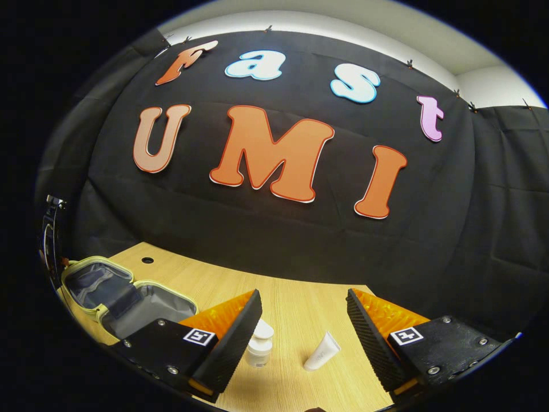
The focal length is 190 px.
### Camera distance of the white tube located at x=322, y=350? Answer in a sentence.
The camera sees the white tube located at x=322, y=350 at a depth of 9.1 inches.

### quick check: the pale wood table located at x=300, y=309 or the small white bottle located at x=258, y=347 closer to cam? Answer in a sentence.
For the pale wood table located at x=300, y=309 versus the small white bottle located at x=258, y=347, closer to the camera is the small white bottle.

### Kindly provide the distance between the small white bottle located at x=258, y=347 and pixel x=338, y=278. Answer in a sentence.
A string stretched from the small white bottle located at x=258, y=347 to pixel x=338, y=278 would measure 22.5 inches.

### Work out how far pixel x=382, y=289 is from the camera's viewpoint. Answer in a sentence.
The distance from the camera to pixel x=382, y=289 is 27.0 inches.

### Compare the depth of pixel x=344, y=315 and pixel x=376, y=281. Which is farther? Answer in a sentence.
From the camera's viewpoint, the farther of pixel x=344, y=315 and pixel x=376, y=281 is pixel x=376, y=281.

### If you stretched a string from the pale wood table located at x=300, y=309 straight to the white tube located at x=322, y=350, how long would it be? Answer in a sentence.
The vector from the pale wood table located at x=300, y=309 to the white tube located at x=322, y=350 has a length of 11.7 inches.

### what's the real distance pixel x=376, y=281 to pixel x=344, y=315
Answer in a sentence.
The actual distance between pixel x=376, y=281 and pixel x=344, y=315 is close to 11.9 inches.

